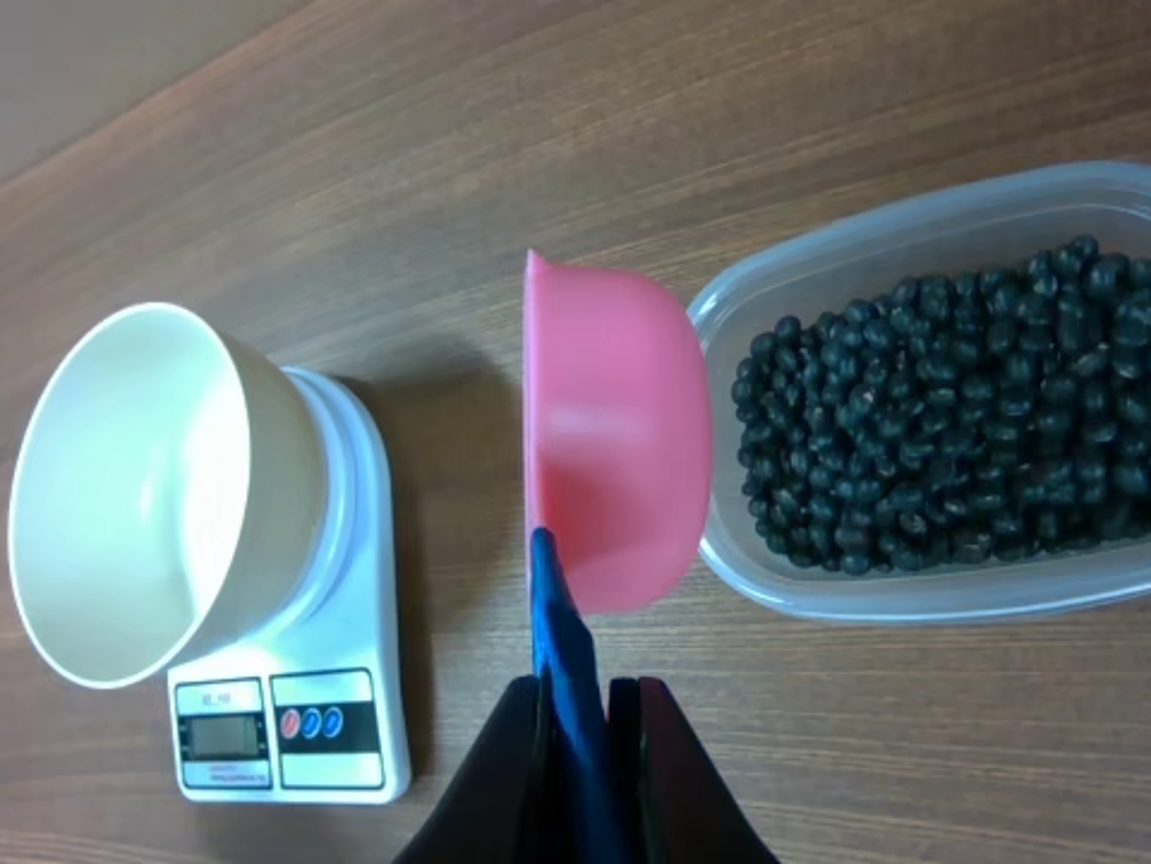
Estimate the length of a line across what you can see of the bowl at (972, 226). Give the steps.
Actual size ≈ 12.2 cm
Edge pixels: (946, 190), (1030, 612)
Apparent size = √((1030 - 946)² + (612 - 190)²) = 430 px
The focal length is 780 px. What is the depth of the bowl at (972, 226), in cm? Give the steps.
Distance = focal length · actual size / apparent size = 780 · 12.2 / 430 = 22.1 cm
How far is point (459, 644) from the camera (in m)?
0.37
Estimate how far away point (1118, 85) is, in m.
0.28
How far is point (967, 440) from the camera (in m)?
0.23
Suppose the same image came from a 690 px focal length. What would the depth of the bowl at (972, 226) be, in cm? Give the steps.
Distance = focal length · actual size / apparent size = 690 · 12.2 / 430 = 19.6 cm
